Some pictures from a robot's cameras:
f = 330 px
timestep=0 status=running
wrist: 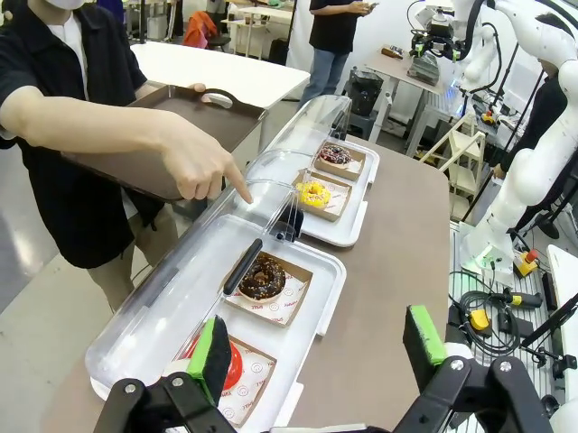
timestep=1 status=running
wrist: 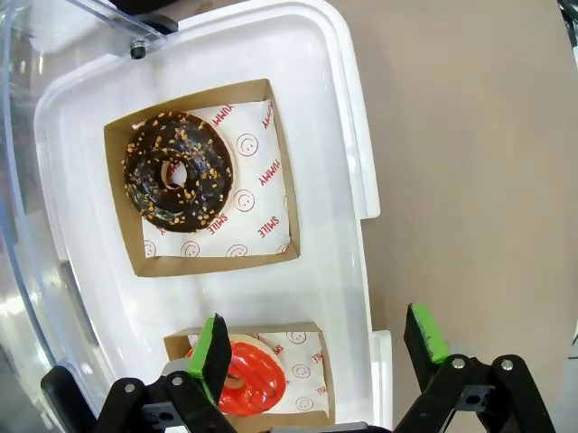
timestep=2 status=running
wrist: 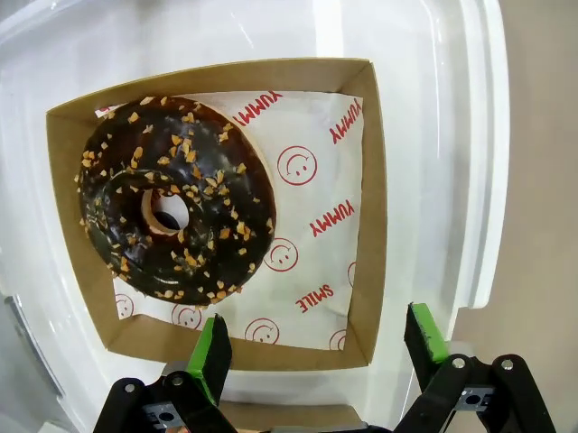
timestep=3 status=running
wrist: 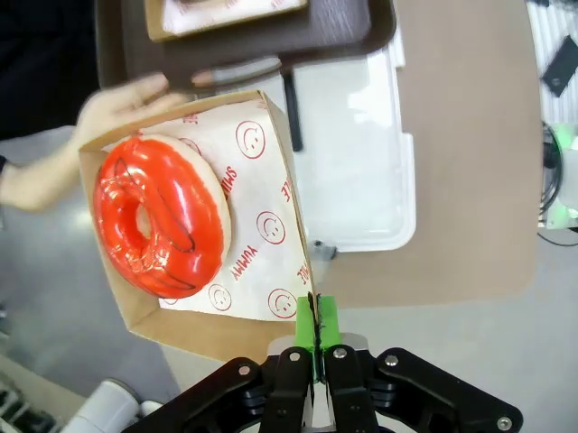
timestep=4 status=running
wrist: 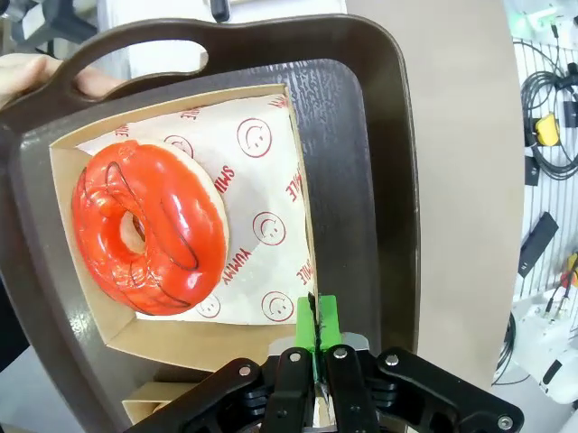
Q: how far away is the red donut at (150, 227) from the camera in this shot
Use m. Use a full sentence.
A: Looking through the camera, the red donut at (150, 227) is about 0.130 m away.
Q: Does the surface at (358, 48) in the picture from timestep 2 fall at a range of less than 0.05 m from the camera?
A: No.
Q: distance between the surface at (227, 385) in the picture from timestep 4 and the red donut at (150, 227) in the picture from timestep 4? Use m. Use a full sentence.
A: The segment joining the surface at (227, 385) in the picture from timestep 4 and the red donut at (150, 227) in the picture from timestep 4 has a length of 0.074 m.
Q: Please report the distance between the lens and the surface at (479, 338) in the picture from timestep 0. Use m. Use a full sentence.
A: From where the picture was taken, the surface at (479, 338) in the picture from timestep 0 is about 0.727 m away.
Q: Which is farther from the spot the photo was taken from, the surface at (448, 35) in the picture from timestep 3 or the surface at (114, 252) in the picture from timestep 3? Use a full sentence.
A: Of the surface at (448, 35) in the picture from timestep 3 and the surface at (114, 252) in the picture from timestep 3, the camera is farther from the surface at (448, 35) in the picture from timestep 3.
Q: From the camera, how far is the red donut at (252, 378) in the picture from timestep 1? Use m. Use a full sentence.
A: The estimated depth of the red donut at (252, 378) in the picture from timestep 1 from the camera is 0.262 m.
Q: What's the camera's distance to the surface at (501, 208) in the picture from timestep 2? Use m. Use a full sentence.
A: The surface at (501, 208) in the picture from timestep 2 lies at roughly 0.123 m from the camera.
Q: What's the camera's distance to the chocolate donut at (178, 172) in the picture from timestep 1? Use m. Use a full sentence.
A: The camera is separated from the chocolate donut at (178, 172) in the picture from timestep 1 by 0.243 m.
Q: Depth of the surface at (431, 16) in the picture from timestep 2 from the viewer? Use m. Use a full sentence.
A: The surface at (431, 16) in the picture from timestep 2 has a depth from the camera of 0.113 m.
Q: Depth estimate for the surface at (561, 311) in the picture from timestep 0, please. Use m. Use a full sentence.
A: The camera is separated from the surface at (561, 311) in the picture from timestep 0 by 0.558 m.
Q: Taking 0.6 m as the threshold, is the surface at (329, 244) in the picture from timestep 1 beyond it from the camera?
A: No.
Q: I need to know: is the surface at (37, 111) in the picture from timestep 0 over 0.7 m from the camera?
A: No.
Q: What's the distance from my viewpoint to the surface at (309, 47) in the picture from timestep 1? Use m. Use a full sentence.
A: The distance between the lens and the surface at (309, 47) in the picture from timestep 1 is 0.225 m.
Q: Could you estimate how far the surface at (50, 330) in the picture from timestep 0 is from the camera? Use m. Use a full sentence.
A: The estimated depth of the surface at (50, 330) in the picture from timestep 0 from the camera is 1.220 m.
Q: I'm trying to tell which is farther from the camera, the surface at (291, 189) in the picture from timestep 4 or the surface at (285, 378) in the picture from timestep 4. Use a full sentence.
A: Comparing the surface at (291, 189) in the picture from timestep 4 with the surface at (285, 378) in the picture from timestep 4, the object at greater depth is the surface at (291, 189) in the picture from timestep 4.
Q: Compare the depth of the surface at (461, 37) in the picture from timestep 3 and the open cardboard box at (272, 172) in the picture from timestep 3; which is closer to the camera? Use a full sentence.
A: Of the surface at (461, 37) in the picture from timestep 3 and the open cardboard box at (272, 172) in the picture from timestep 3, the one in front from the camera's view is the open cardboard box at (272, 172) in the picture from timestep 3.
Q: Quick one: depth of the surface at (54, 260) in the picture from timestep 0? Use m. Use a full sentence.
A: The range from the camera to the surface at (54, 260) in the picture from timestep 0 is 1.503 m.
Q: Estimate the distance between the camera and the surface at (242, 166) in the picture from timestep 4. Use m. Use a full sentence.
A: From where the picture was taken, the surface at (242, 166) in the picture from timestep 4 is about 0.150 m away.
